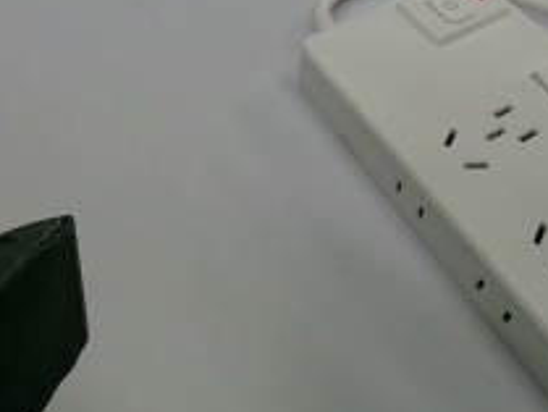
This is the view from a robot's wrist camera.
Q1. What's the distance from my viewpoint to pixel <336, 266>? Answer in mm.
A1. 199

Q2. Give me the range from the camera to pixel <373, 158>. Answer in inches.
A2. 8

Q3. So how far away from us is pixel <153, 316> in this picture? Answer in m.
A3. 0.19

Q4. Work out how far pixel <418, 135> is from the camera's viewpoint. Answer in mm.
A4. 196

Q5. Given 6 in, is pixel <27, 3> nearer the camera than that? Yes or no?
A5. No.

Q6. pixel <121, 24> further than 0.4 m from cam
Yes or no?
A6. No.

